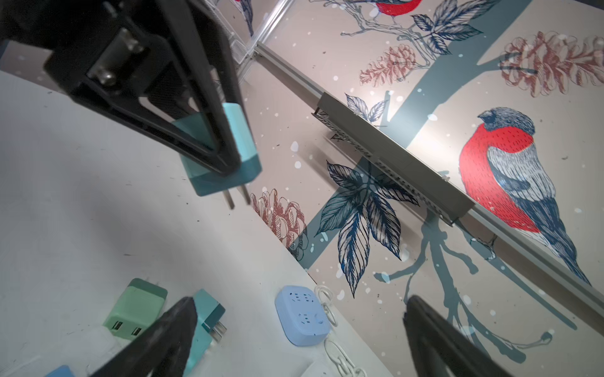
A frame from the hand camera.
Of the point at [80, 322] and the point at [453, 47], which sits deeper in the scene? The point at [453, 47].
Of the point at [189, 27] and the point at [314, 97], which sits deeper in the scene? The point at [314, 97].
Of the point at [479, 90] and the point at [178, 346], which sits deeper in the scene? The point at [479, 90].
